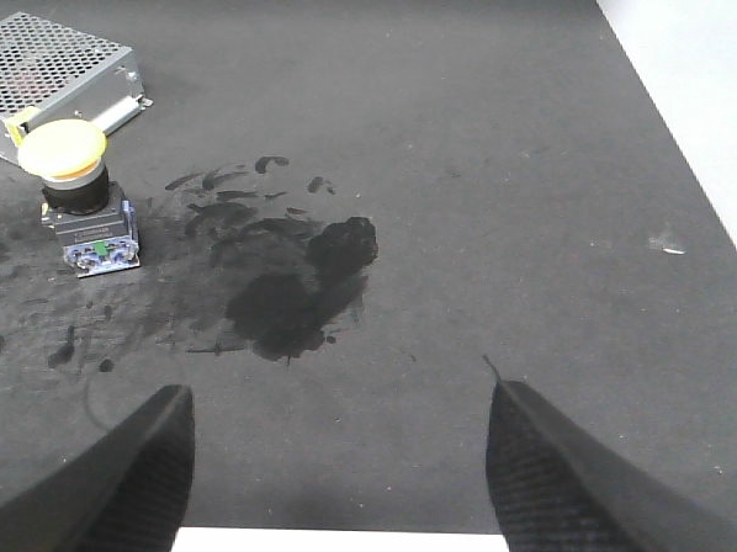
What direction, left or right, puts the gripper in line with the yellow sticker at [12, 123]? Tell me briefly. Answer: Left, I think.
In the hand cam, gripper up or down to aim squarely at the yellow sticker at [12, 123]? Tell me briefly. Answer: Up, in the camera frame.
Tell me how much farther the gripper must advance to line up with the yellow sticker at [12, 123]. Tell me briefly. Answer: About 263 mm along the axis.
